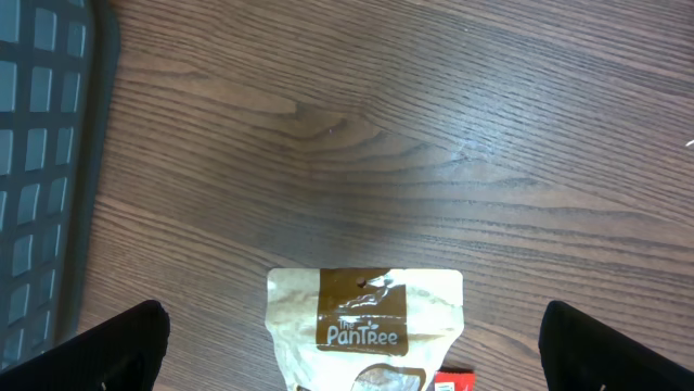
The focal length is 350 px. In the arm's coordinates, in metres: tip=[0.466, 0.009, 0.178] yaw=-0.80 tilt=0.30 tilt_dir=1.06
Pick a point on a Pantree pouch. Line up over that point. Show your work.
Pantree pouch: pixel (364, 324)
Where the gripper would land: (368, 201)
Gap right in the image ≈ 0.000 m
Gap up in the image ≈ -0.093 m
Image right, in the arm's axes = (cos(yaw), sin(yaw)) = (cos(-0.80), sin(-0.80)) = (0.697, -0.717)
Image up, in the arm's axes = (-sin(yaw), cos(yaw)) = (0.717, 0.697)
Move = gap right · image right + gap up · image up = 0.000 · (0.697, -0.717) + (-0.093) · (0.717, 0.697) = (-0.067, -0.065) m
New position = tip + move = (0.466, 0.009) + (-0.067, -0.065) = (0.399, -0.056) m
Length of the move = √((-0.067)² + (-0.065)²) = 0.093 m
Lined up before the move (within 0.02 m)? 0.093 ≥ 0.02, so no
